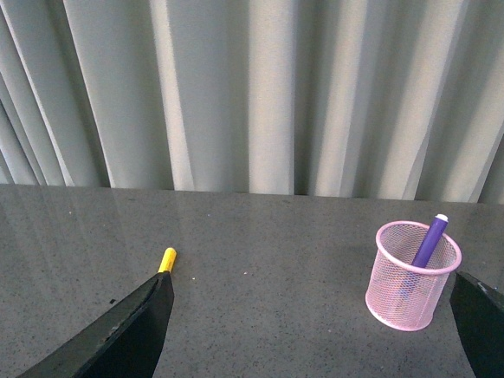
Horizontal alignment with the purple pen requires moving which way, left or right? right
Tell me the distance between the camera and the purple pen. 0.386 m
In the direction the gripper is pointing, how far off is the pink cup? 0.198 m
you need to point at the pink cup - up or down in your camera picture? down
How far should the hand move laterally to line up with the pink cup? 0.127 m to the right
